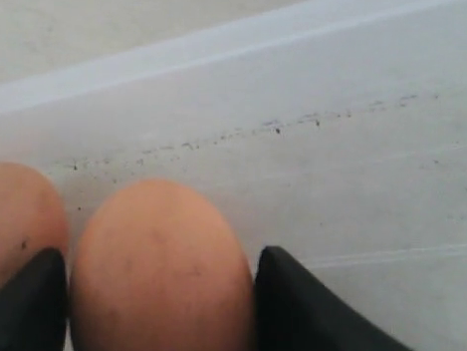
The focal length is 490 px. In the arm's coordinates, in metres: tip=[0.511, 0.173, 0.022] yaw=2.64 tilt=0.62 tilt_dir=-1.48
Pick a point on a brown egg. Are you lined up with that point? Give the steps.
Brown egg: pixel (161, 290)
Where the gripper would land if lowered vertically: (161, 282)
Gap right in the image: about 0.007 m
Gap up in the image: about 0.002 m
Image right, in the arm's axes = (cos(yaw), sin(yaw)) = (cos(2.64), sin(2.64)) = (-0.877, 0.481)
Image up, in the arm's axes = (-sin(yaw), cos(yaw)) = (-0.481, -0.877)
Move = gap right * image right + gap up * image up = 0.007 * (-0.877, 0.481) + 0.002 * (-0.481, -0.877) = (-0.007, 0.002) m
Goal = tip + move = (0.511, 0.173) + (-0.007, 0.002) = (0.504, 0.175) m
Distance to move = sqrt((-0.007)^2 + 0.002^2) = 0.007 m
Lined up (within 0.02 m)? 0.007 < 0.02, so yes
